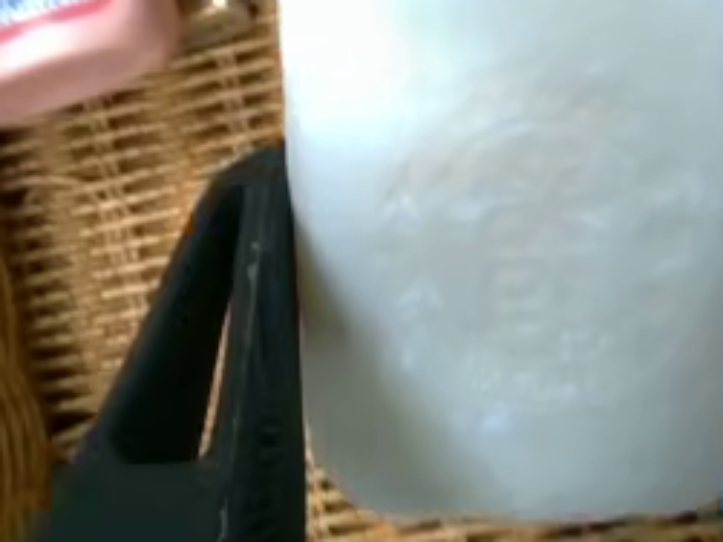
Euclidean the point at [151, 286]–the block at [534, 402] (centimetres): 13.4
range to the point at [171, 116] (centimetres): 22.2
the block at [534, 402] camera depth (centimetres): 10.8
